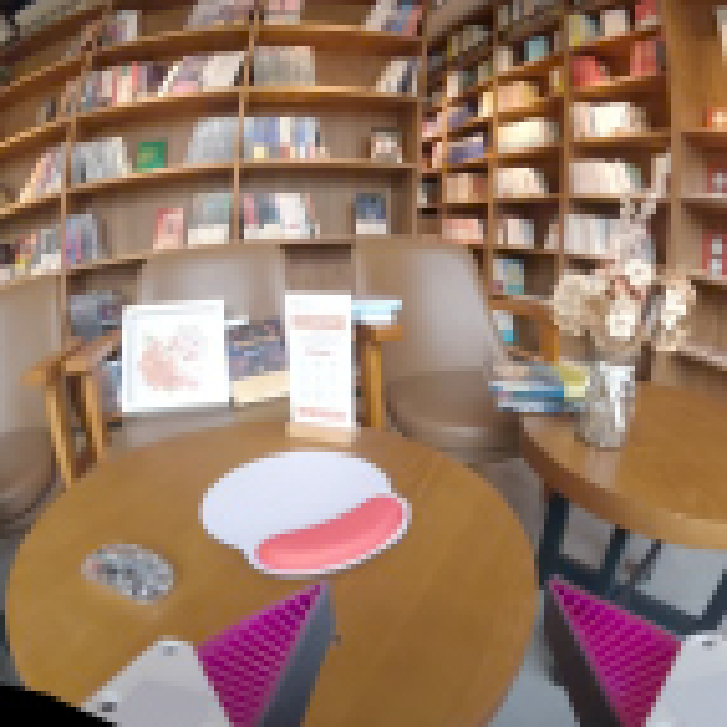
Depth reading at the red oval mouse at x=332, y=531? No need to be exact. Spell it out.
forty-two centimetres
Length of the straight line joining the spot at pixel x=327, y=231 and the red oval mouse at x=332, y=531? No need to be exact. Spell it out.
two hundred fifteen centimetres
Work out how far the spot at pixel x=216, y=175 is from the camera's viewpoint. No need to be exact. Spell it out.
one hundred ninety-nine centimetres
How far does the camera sit from the spot at pixel x=439, y=297? No need to be exact. Spell it out.
one hundred forty-one centimetres
The spot at pixel x=200, y=373 and the spot at pixel x=129, y=643: which is further from the camera?
the spot at pixel x=200, y=373
Camera distance of the spot at pixel x=449, y=368? No need to be exact. Spell it out.
one hundred thirty-nine centimetres
What's the camera depth reading for the spot at pixel x=327, y=231? No need to be exact. Spell it out.
two hundred thirty-seven centimetres
Please report the distance between the lens and the spot at pixel x=678, y=287. No need to be exact. Spell it out.
forty-nine centimetres
